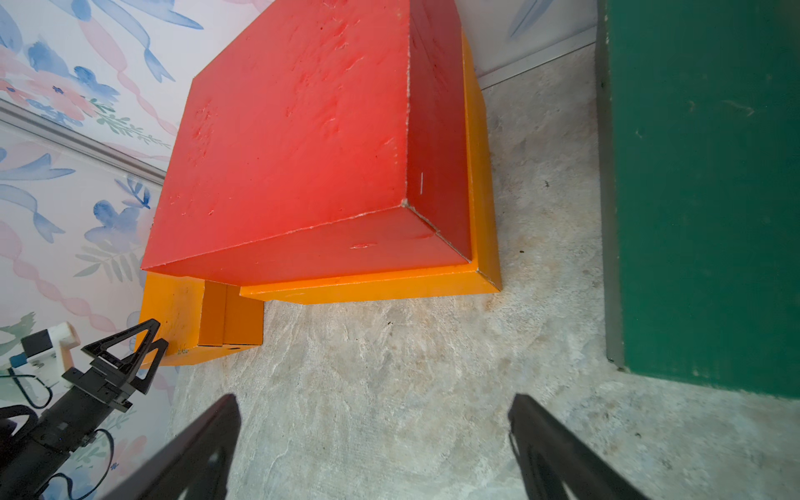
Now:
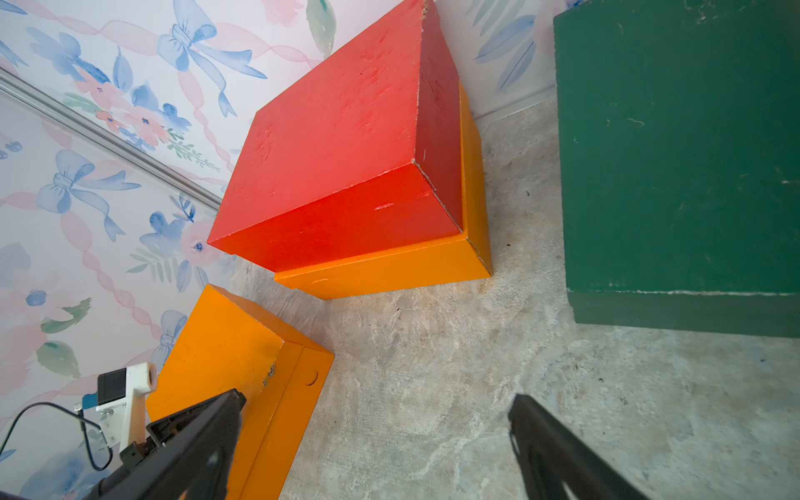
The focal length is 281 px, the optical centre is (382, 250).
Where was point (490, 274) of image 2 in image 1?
[499, 289]
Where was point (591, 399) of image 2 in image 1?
[625, 457]
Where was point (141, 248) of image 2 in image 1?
[88, 246]
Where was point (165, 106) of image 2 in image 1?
[78, 70]
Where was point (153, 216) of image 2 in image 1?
[97, 207]
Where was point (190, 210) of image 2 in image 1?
[144, 195]
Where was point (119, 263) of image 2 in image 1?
[63, 266]
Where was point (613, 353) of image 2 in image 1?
[654, 403]
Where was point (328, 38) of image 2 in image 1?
out of view
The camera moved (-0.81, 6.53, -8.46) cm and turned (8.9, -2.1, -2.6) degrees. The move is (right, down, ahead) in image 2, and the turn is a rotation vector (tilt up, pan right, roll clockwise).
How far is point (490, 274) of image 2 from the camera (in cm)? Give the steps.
Same point in image 1: (499, 289)
Lens distortion: small
With the camera's turn undone = (499, 289) rotated by (-8.9, 2.1, 2.6) degrees = (513, 342)
Disparity in y = 342 − 274 = 68 px
Pixels from centre = 342 − 250 = 92 px
Depth = (focal length × move down − pixels from centre × move ahead) ÷ disparity = (281 × 6.53 − 92 × (-8.46)) ÷ 68 = (1834.93 − (-778.32)) ÷ 68 = 2613.25 ÷ 68 = 38.4 cm
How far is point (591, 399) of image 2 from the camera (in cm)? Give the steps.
Same point in image 1: (625, 457)
Lens distortion: small, but non-square pixels can throw off triangulation
Depth ≈ 28.6 cm
